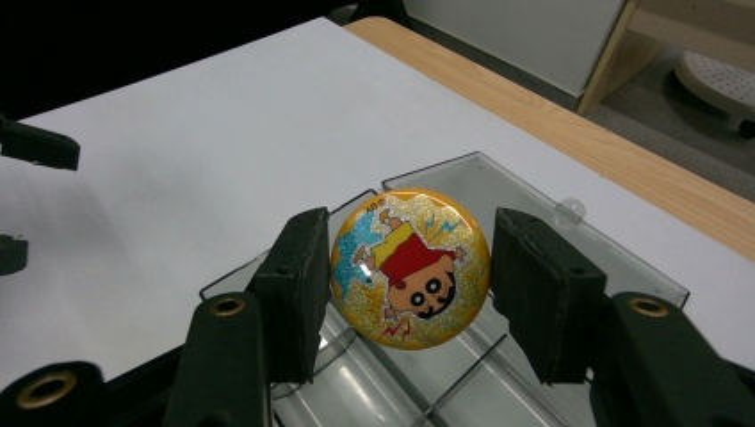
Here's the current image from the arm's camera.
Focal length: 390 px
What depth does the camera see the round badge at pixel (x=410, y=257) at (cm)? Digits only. 9.0
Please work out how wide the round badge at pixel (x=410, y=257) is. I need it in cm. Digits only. 3.8
